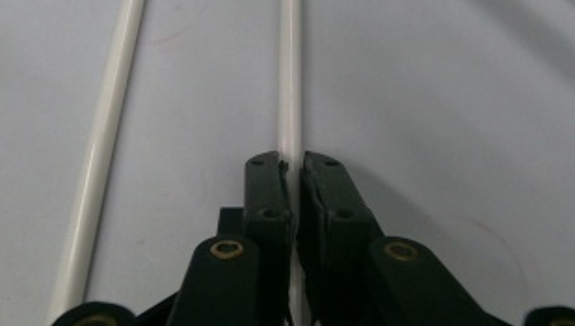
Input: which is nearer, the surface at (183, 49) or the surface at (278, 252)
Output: The surface at (278, 252) is closest.
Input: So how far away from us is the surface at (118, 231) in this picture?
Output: The surface at (118, 231) sits about 11.1 centimeters away.
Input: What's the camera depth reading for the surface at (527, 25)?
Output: Depth: 11.5 centimeters.
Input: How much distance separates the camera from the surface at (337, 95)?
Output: That's 11.4 centimeters.
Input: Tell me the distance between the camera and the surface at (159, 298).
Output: Approximately 10.9 centimeters.
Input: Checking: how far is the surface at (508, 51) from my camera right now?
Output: It's roughly 11.4 centimeters from the lens.
